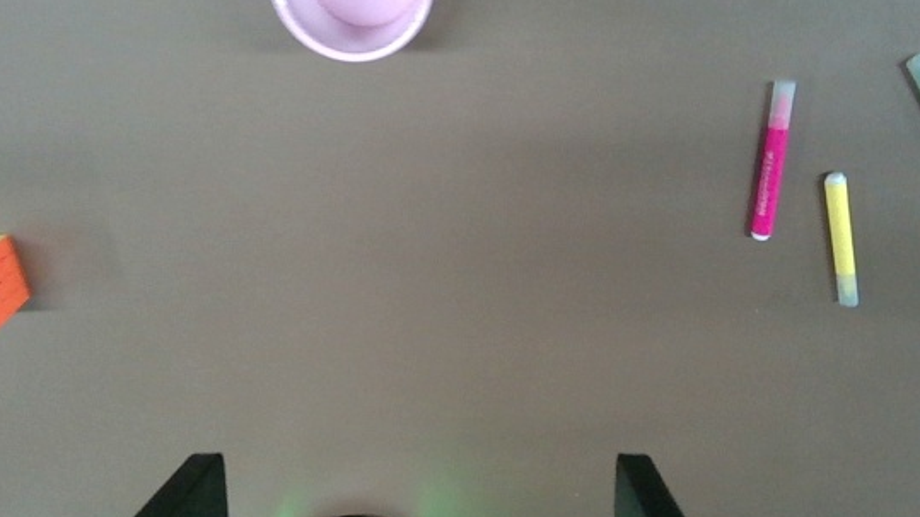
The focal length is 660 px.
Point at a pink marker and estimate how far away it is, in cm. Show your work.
Position in the image: (770, 174)
Edge pixels: (760, 240), (784, 81)
Size in the image = sqrt((784 - 760)^2 + (240 - 81)^2) = 161 px
Actual size ≈ 12.9 cm
Distance = focal length * actual size / size in the image = 660 * 12.9 / 161 = 52.9 cm
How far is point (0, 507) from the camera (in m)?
0.648
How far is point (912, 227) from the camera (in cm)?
56.0
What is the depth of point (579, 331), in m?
0.589
